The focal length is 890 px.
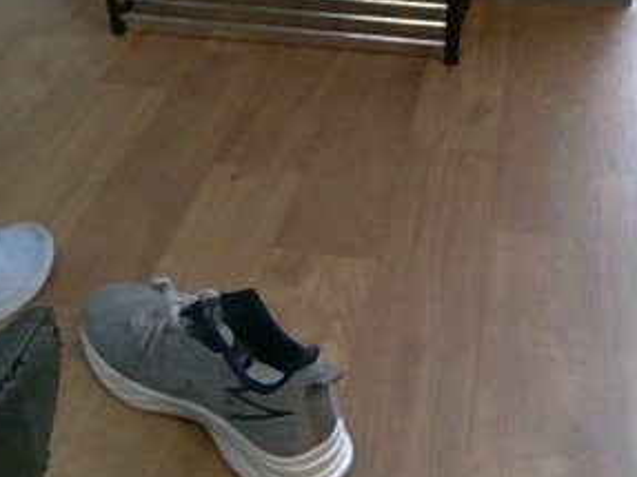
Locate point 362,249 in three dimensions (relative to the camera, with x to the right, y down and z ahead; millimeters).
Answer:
(44, 9, 870)

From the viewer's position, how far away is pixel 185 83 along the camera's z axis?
1.144m

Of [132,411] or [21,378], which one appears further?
[132,411]

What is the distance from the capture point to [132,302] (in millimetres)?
727

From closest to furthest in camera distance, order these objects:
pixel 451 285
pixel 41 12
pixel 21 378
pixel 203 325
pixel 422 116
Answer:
pixel 21 378, pixel 203 325, pixel 451 285, pixel 422 116, pixel 41 12

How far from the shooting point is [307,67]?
3.843ft

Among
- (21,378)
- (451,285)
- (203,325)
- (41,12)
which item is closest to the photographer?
(21,378)

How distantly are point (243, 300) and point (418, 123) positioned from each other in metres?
0.480

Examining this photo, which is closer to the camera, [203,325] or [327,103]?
[203,325]

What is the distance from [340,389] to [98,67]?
25.32 inches

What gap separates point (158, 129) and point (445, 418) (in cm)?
52.1

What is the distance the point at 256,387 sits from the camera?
25.07 inches

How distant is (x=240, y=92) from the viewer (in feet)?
3.692

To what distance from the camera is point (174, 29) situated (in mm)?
1272

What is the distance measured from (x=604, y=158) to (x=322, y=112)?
0.339m

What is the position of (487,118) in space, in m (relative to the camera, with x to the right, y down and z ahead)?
(0.204, -0.145, 1.054)

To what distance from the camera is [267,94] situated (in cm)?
111.9

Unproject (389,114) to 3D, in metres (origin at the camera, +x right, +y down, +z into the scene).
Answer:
(0.087, -0.153, 1.070)

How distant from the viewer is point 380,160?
98.9 cm

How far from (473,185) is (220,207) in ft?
0.886

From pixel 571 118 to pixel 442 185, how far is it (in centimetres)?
21.9

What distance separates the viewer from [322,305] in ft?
2.677

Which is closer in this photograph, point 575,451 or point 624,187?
point 575,451
